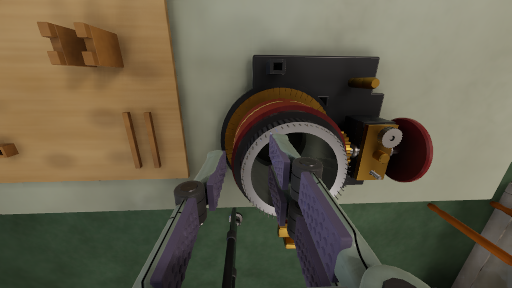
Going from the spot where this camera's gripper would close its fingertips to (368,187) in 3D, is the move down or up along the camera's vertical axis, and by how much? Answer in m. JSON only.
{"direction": "down", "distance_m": 0.065}

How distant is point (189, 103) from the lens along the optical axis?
0.921ft

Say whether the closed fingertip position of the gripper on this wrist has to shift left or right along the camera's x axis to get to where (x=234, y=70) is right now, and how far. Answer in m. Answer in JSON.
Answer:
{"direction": "left", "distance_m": 0.026}

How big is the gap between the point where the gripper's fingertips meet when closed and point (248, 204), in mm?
243

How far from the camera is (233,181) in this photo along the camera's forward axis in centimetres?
33.2

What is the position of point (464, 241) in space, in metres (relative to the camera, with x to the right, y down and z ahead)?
(1.742, 0.815, 1.520)

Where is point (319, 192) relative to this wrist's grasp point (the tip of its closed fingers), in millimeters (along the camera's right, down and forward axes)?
(30, -1, -60)

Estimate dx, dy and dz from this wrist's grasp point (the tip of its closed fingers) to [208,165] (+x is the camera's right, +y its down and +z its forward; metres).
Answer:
(-0.025, -0.006, -0.012)

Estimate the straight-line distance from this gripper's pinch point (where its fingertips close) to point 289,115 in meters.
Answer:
0.084

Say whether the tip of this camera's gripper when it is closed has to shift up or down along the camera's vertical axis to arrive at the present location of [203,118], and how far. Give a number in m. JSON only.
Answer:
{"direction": "up", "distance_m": 0.060}

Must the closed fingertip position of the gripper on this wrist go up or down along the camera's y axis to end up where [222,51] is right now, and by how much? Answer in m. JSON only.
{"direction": "up", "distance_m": 0.151}

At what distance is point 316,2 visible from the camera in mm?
245

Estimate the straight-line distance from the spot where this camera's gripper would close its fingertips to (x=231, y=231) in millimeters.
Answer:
814

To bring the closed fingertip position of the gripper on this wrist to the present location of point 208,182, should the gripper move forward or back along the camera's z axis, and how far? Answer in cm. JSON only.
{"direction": "back", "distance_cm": 3.0}

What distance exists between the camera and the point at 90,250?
132.8 cm

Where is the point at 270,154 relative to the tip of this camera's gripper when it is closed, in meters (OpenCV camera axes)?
(0.017, -0.012, 0.007)

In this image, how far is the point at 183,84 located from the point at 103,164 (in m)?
0.186

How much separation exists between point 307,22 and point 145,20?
8.40 inches

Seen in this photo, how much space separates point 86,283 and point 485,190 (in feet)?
7.641

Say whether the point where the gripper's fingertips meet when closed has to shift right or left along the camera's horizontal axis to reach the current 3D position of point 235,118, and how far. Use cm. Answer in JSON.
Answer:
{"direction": "left", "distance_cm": 2.4}
